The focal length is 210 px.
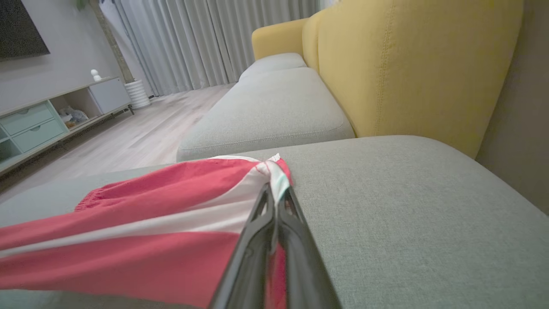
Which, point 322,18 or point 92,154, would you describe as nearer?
point 322,18

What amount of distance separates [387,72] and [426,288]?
0.449 m

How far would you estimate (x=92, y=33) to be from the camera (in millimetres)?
2563

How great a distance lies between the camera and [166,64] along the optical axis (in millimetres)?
3355

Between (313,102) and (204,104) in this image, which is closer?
(313,102)

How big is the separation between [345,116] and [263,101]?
12.29 inches

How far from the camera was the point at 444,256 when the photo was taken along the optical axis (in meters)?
0.200

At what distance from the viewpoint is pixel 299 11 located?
293.2cm

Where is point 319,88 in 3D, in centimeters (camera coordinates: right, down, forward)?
(18.9, -35.8, 90.1)

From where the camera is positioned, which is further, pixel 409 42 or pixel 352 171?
pixel 409 42

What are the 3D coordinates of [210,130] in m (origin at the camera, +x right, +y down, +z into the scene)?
(-0.204, -0.131, 0.673)

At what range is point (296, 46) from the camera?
2.399 meters

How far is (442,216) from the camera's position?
239 mm

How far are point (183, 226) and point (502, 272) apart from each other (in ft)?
1.003

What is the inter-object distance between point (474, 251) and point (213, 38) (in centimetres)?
377.7

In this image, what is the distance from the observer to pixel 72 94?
7.105ft

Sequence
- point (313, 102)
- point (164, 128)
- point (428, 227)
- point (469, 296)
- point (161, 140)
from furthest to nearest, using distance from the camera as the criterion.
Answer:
point (164, 128) > point (161, 140) > point (313, 102) > point (428, 227) > point (469, 296)

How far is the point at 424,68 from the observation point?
0.441 m

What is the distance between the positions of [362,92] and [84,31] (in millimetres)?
3543

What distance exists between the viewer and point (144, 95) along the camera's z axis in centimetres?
299.2

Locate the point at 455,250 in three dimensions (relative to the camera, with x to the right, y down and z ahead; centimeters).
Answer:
(17.9, 7.8, 20.3)

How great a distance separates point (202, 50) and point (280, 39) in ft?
4.880

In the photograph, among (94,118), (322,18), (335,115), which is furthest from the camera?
(94,118)
